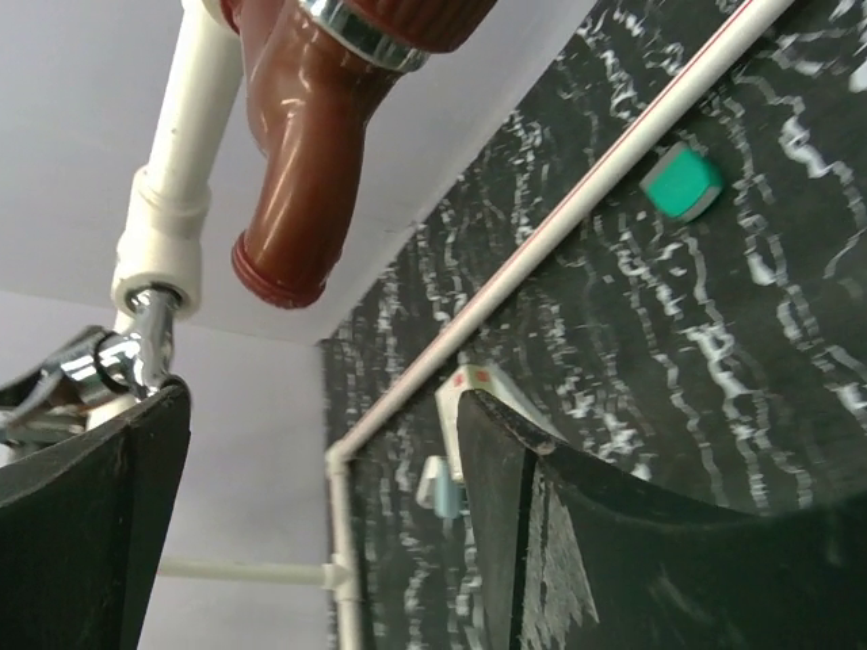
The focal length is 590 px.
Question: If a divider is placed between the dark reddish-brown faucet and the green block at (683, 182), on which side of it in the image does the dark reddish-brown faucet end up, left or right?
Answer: Left

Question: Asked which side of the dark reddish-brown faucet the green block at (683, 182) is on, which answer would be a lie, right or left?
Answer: Left

